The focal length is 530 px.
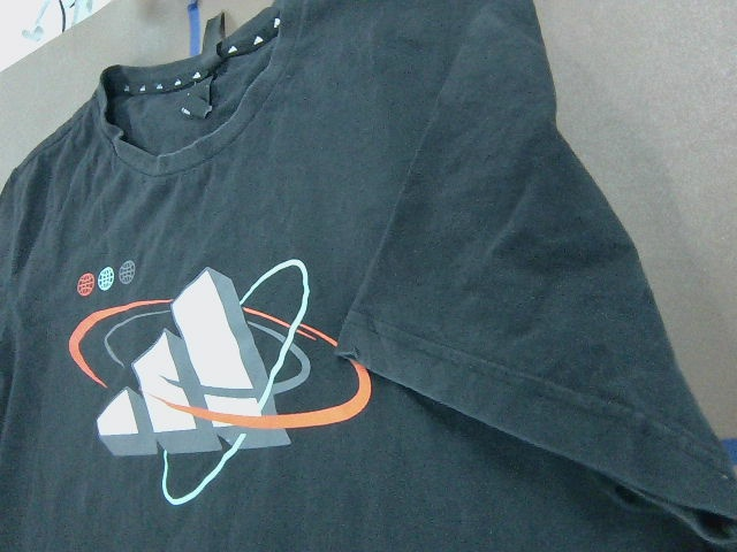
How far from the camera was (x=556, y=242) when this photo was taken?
0.229 m

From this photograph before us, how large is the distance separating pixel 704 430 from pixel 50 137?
525 millimetres

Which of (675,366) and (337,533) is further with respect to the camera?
(337,533)

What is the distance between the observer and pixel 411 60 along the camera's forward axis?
1.010 ft

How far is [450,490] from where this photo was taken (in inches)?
9.61

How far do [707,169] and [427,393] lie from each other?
0.511 ft

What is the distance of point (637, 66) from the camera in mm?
250

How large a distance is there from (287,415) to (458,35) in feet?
0.763

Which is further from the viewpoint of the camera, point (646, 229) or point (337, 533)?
point (337, 533)

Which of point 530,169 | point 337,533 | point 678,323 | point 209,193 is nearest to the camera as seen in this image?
point 678,323

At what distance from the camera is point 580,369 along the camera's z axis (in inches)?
8.11

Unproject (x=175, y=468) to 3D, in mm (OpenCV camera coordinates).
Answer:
(-120, 120, 328)

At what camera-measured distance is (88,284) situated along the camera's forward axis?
1.332ft

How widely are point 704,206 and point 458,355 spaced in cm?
12.2

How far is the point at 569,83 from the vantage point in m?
0.263

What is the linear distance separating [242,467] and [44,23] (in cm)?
71.0

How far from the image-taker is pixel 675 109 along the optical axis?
9.36 inches

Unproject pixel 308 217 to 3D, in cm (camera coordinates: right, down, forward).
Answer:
(-3.7, -3.4, 31.9)

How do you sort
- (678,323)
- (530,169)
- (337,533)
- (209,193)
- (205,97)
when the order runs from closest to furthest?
(678,323) < (530,169) < (337,533) < (209,193) < (205,97)

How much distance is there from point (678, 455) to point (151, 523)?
29.6cm

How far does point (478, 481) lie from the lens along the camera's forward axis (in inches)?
9.44

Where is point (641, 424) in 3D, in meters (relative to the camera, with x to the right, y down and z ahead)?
(0.096, 0.053, 0.188)

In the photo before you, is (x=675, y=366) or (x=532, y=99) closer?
(x=675, y=366)
